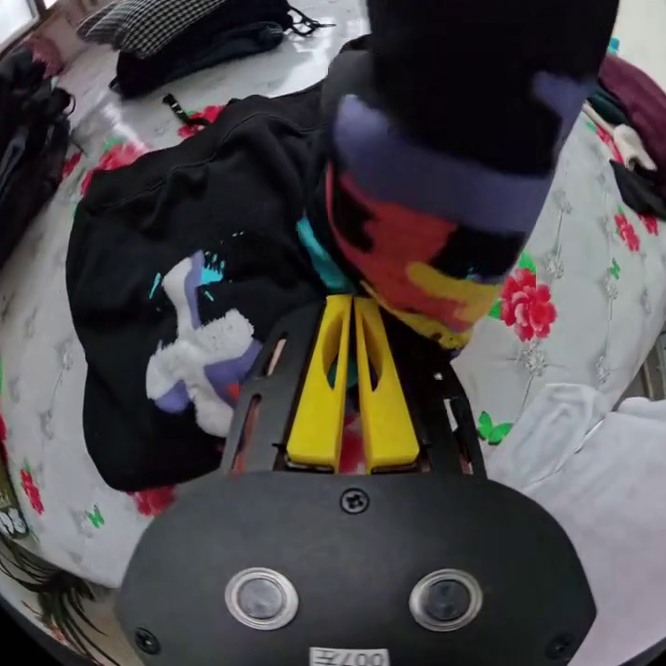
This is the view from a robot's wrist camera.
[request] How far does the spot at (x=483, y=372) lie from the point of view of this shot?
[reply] Depth: 211 mm.
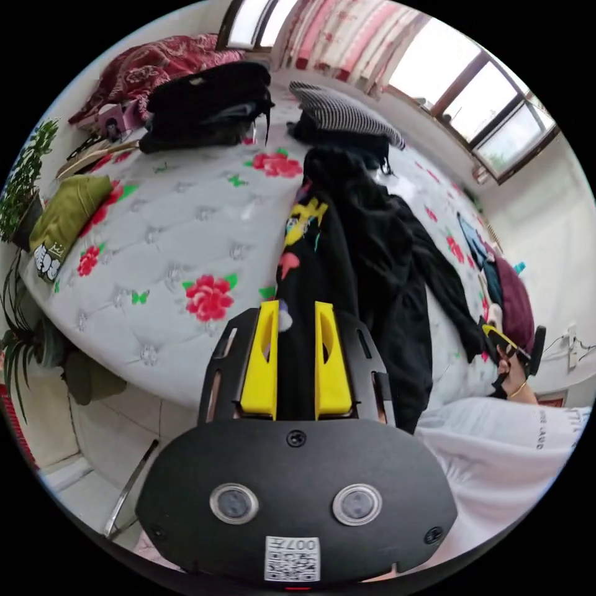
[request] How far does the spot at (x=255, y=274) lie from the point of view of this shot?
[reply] Depth: 280 mm.
